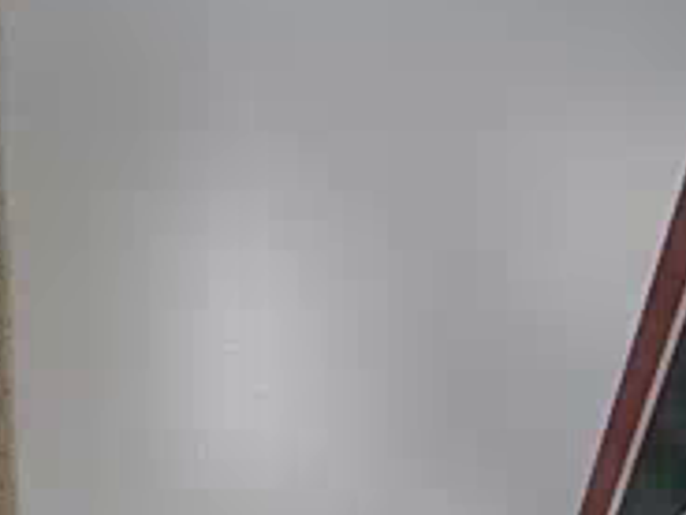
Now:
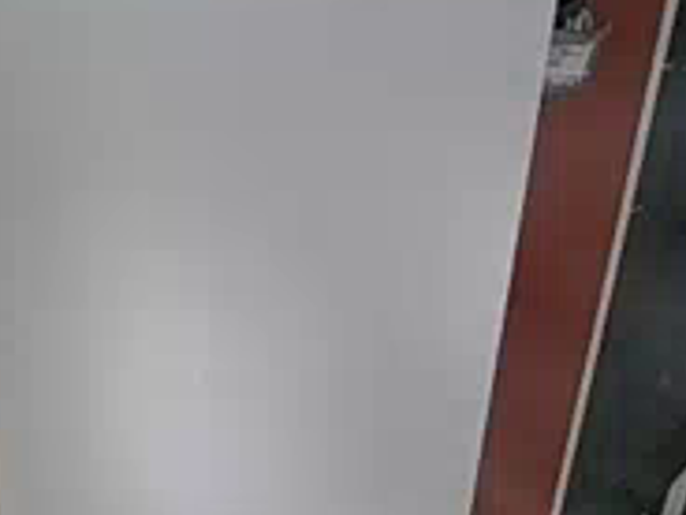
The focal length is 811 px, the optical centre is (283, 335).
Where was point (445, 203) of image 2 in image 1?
[608, 165]
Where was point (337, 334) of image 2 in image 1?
[468, 322]
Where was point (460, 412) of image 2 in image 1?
[586, 409]
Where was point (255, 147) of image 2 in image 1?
[399, 86]
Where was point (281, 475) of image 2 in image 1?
[386, 486]
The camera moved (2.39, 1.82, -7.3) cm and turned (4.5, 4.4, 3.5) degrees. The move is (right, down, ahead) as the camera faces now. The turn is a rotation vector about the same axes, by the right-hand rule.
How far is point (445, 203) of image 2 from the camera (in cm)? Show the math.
Same point in image 1: (608, 165)
Lens distortion: small
With the camera's turn undone = (608, 165) rotated by (-4.5, -4.4, -3.5) degrees = (525, 217)
Parallax in x = 525 − 445 = 80 px
Pixels from centre = 525 − 283 = 242 px
Depth = (focal length × move right − pixels from centre × move ahead) / parallax = (811 × 2.39 − 242 × (-7.3)) / 80 = (1938.29 − (-1766.6)) / 80 = 3704.89 / 80 = 46.3 cm
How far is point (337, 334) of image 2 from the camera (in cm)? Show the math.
Same point in image 1: (468, 322)
Lens distortion: small
With the camera's turn undone = (468, 322) rotated by (-4.5, -4.4, -3.5) degrees = (405, 376)
Parallax in x = 405 − 337 = 68 px
Pixels from centre = 405 − 283 = 122 px
Depth = (focal length × move right − pixels from centre × move ahead) / parallax = (811 × 2.39 − 122 × (-7.3)) / 68 = (1938.29 − (-890.6)) / 68 = 2828.89 / 68 = 41.6 cm
